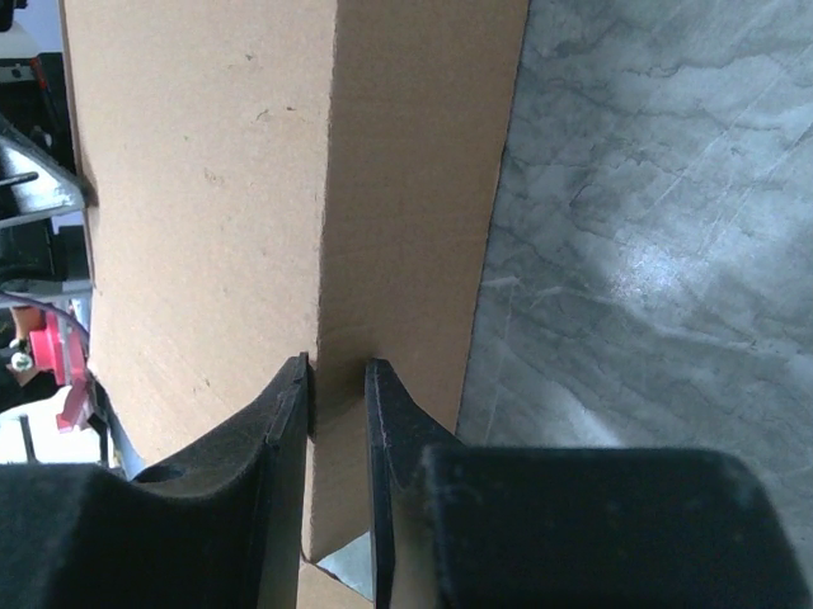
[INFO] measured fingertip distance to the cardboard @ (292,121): 66 millimetres
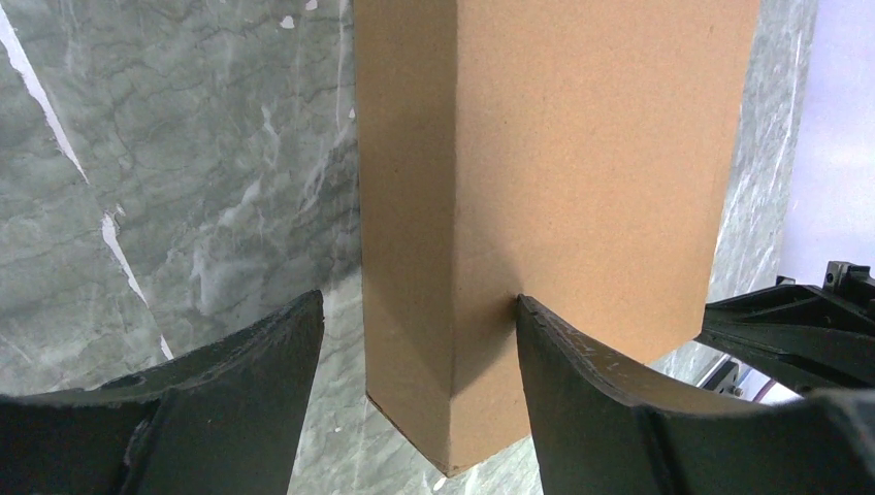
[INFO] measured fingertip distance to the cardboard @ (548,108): 74 millimetres
